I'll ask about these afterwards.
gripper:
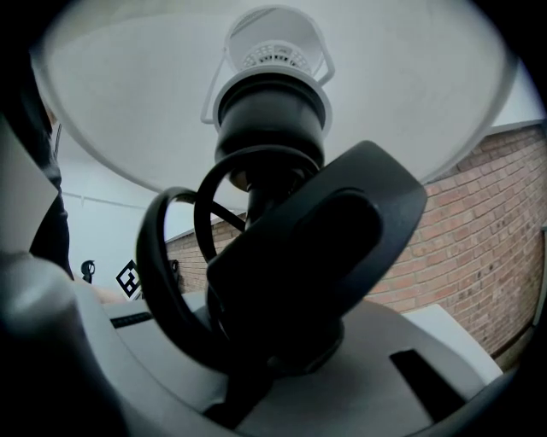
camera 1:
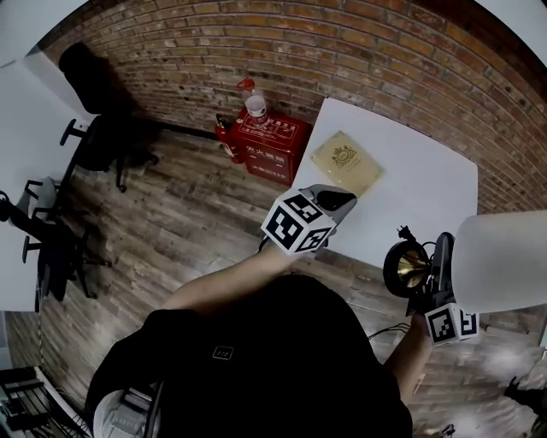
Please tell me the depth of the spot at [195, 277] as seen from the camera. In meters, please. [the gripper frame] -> It's 1.215 m away.
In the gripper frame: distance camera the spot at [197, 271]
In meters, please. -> 1.197 m, roughly.
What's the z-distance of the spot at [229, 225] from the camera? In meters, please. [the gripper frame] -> Looks like 0.990 m.
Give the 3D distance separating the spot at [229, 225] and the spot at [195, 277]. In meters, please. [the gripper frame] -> It comes to 0.820 m.
